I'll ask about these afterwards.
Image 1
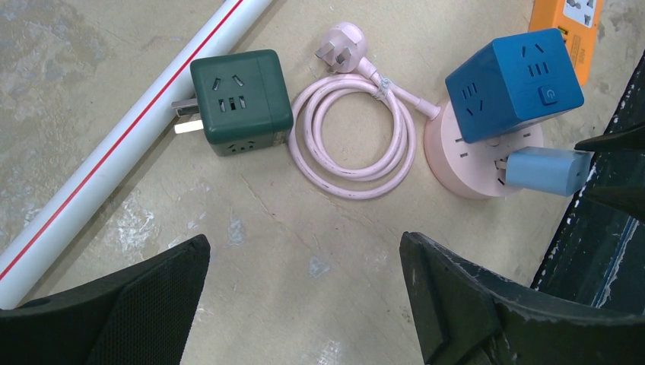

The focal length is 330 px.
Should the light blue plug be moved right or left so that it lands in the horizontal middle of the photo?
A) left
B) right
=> A) left
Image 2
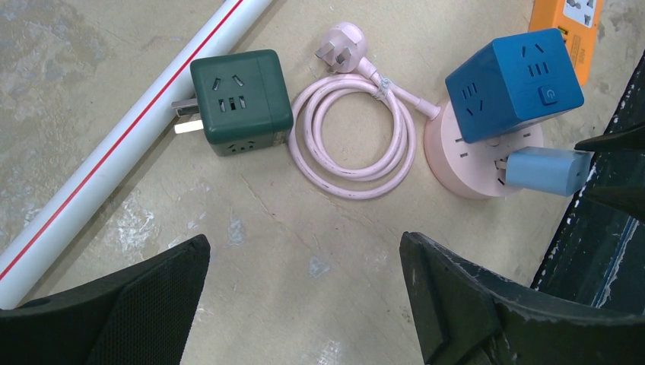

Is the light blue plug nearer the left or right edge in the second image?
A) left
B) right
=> B) right
